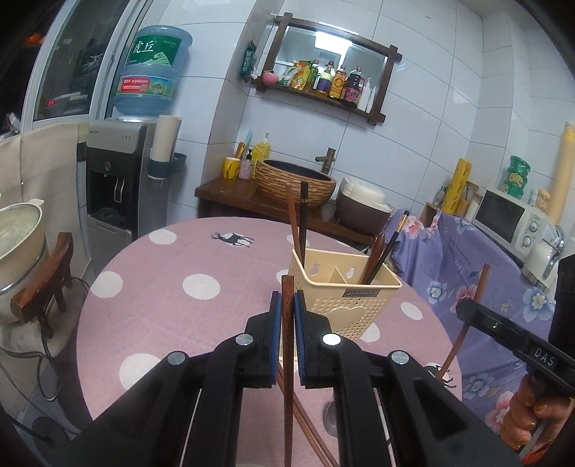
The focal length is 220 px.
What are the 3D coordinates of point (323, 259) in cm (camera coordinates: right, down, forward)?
(4.7, 2.4, 29.0)

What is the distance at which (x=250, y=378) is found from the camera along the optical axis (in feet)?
0.218

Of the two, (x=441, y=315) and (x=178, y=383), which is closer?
(x=178, y=383)

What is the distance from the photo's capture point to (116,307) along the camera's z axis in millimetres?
260

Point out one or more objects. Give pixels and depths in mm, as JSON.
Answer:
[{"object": "brown chopstick", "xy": [288, 359], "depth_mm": 110}, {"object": "cream holder", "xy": [345, 291], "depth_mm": 232}, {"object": "pink table", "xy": [151, 305], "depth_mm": 294}]

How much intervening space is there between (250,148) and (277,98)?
344 millimetres

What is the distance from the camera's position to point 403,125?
1071 mm

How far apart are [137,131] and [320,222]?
766mm

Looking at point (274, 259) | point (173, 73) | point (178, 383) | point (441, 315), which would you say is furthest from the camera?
point (441, 315)

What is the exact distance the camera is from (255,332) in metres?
0.088

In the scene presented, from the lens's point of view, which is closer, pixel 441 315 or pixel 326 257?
pixel 326 257

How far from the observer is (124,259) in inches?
14.04

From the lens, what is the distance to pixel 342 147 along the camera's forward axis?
1.169 meters

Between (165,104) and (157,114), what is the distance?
0.174ft

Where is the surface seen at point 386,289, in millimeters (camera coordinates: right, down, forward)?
(123, 61, 252)

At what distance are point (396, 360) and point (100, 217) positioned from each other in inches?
41.90

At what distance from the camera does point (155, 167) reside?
653mm

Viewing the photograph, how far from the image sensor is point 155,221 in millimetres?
868
